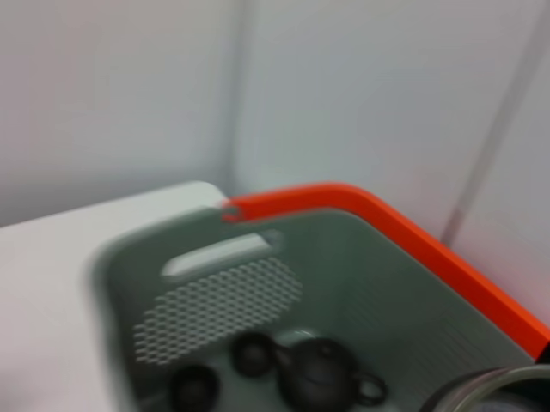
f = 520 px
> the depth at the dark round teapot seen at x=322, y=373 in inches? Leave out the unit.
18.8
> depth of point x=206, y=196
In inches, please. Leave out the unit.
30.3
> Give the 3D distance separating point x=338, y=275 and the dark round teapot seen at x=322, y=373. In inches, please. Leave out the unit.
3.7
> If you stretched a string from point x=205, y=245 straight to point x=206, y=196, how long would it be in inches? Leave out the unit.
13.0
> Check: point x=338, y=275 nearer than 40 in to camera? (Y/N)
Y
> Say which is nearer to the lens: point x=414, y=225 or point x=290, y=263.
point x=414, y=225
